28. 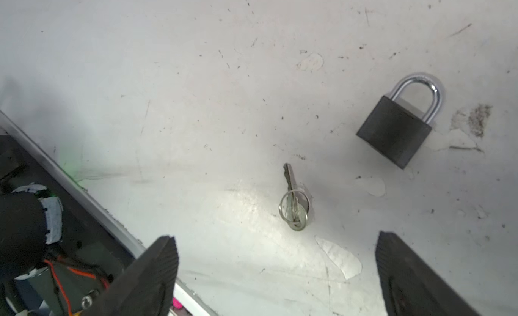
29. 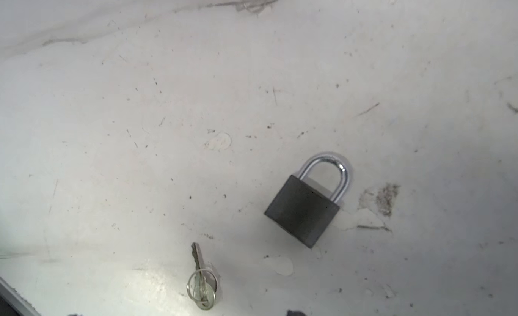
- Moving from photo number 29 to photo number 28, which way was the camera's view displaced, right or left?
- Left.
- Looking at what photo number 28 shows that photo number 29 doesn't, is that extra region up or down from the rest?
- Down.
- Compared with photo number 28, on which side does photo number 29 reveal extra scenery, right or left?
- Right.
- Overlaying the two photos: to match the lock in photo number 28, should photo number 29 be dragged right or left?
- Right.
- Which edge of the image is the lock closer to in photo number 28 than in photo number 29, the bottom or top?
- Top.
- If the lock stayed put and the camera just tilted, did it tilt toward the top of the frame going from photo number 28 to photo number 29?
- Yes.
